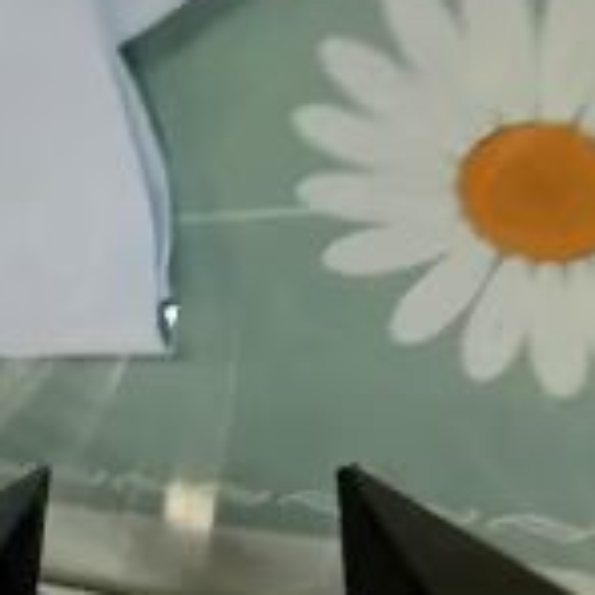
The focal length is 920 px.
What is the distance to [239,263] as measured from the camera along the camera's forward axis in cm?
26.4

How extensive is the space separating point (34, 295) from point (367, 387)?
11.4cm

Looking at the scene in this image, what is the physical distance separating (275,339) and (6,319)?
0.101 m

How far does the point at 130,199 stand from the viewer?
0.262 meters

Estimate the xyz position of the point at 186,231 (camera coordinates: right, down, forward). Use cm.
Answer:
(-3.2, -1.9, 26.4)

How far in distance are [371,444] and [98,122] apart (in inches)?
5.05

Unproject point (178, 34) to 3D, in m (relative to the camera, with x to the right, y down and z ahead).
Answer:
(-0.029, -0.065, 0.227)

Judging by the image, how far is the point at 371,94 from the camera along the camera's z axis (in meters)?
0.221

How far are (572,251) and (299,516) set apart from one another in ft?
0.484

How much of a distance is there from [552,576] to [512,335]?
0.100 meters

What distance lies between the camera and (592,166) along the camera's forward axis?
21.5cm

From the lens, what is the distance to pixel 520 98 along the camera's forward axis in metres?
0.212

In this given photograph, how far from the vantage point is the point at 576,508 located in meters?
0.281

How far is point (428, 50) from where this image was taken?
0.212 metres

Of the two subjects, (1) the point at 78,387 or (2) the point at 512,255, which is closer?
(2) the point at 512,255

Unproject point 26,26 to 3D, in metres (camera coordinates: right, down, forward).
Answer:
(-0.071, -0.072, 0.239)

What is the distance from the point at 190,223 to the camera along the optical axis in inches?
10.28

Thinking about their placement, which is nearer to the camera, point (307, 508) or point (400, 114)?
point (400, 114)

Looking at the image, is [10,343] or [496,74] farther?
[10,343]

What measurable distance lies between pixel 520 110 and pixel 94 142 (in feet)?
0.372

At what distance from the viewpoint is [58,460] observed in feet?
1.174
